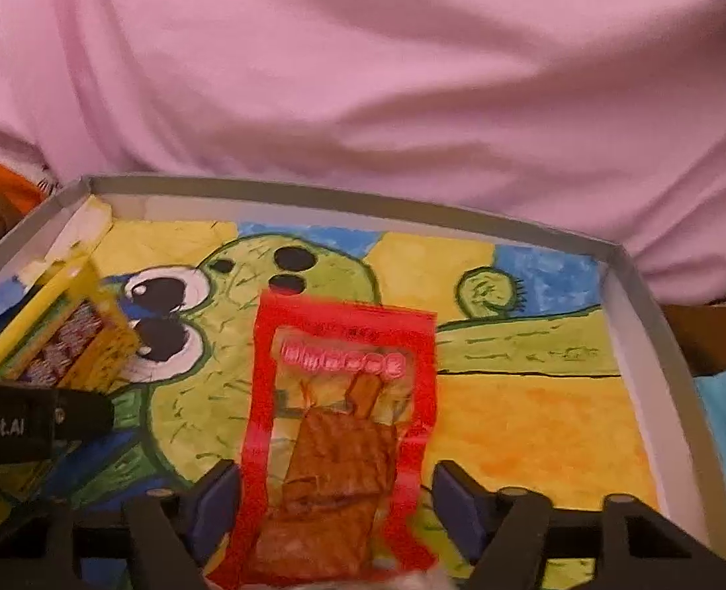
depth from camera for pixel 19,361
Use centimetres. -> 13.6
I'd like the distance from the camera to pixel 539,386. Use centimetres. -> 21.4
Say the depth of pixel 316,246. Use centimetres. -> 28.2
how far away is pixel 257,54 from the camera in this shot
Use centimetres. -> 26.3
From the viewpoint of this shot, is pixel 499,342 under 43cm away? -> yes
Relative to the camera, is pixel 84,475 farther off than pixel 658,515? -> yes
